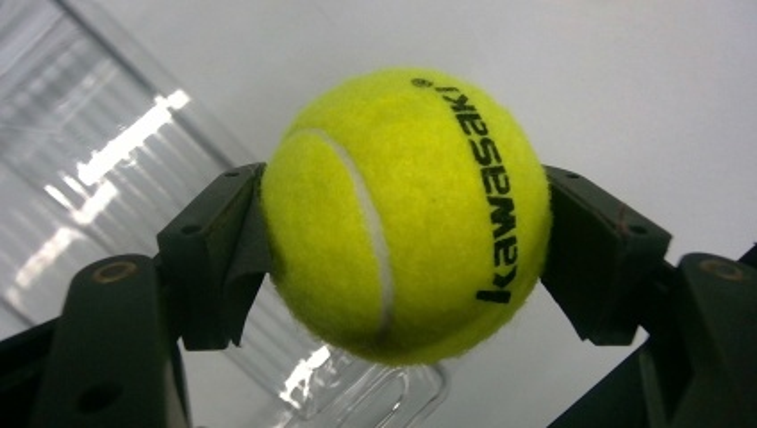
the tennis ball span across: 5.3cm.
